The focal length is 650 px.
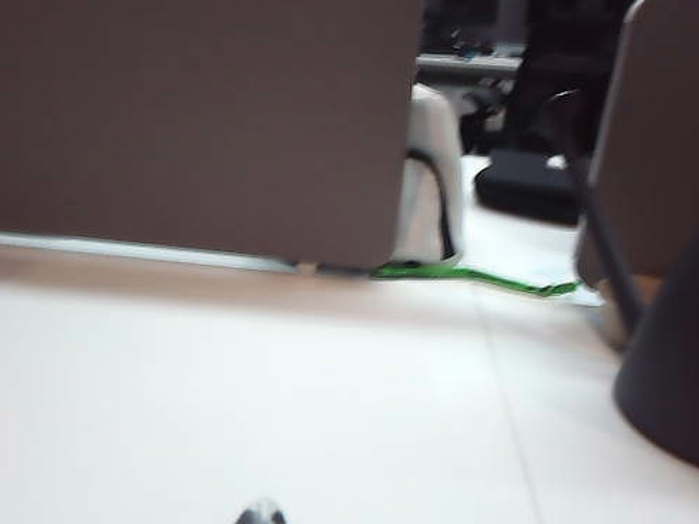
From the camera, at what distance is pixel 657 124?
0.676 metres

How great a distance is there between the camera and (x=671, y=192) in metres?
0.698

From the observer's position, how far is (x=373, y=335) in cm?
65.6

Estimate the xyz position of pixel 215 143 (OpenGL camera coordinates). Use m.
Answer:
(-0.145, 0.129, -0.696)

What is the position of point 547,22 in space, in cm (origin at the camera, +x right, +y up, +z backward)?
(95.2, 115.7, -317.5)

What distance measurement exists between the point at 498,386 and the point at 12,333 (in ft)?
1.475

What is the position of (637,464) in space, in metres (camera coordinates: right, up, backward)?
(0.221, -0.156, -0.512)

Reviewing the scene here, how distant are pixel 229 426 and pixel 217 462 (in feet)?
0.137

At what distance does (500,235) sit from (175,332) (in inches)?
21.01

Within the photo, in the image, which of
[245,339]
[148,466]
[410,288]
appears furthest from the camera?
[410,288]

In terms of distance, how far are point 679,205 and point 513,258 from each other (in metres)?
0.231

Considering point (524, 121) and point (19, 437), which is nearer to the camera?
point (19, 437)

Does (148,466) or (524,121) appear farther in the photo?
(524,121)

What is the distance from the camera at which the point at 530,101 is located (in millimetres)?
3307

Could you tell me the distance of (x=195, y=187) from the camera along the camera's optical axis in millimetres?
718

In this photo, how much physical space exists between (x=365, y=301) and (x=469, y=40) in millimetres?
3632

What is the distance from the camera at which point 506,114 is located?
3.377 m

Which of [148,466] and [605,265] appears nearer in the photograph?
[148,466]

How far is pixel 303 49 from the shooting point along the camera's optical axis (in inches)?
25.72

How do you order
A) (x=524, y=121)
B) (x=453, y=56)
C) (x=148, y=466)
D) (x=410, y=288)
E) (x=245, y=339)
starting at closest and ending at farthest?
(x=148, y=466) → (x=245, y=339) → (x=410, y=288) → (x=524, y=121) → (x=453, y=56)

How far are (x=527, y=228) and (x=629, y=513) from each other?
603 millimetres

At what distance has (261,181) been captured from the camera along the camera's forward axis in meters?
0.713

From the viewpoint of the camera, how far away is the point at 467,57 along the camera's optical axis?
3.869m
